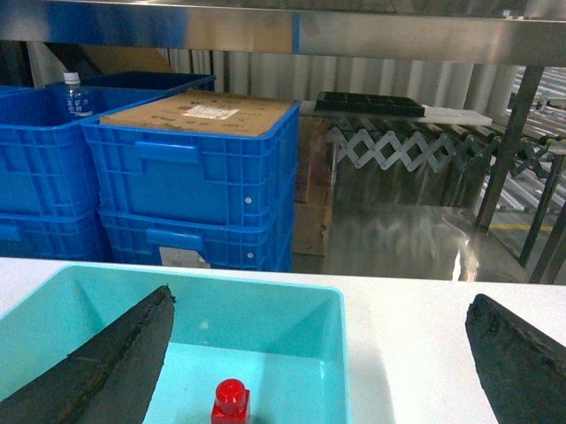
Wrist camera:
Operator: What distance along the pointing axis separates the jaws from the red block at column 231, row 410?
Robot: About 10.3 cm, forward only.
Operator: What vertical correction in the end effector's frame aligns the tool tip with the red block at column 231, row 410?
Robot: Move 22.3 cm down.
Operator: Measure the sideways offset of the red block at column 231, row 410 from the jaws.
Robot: For the red block at column 231, row 410: 6.0 cm left.
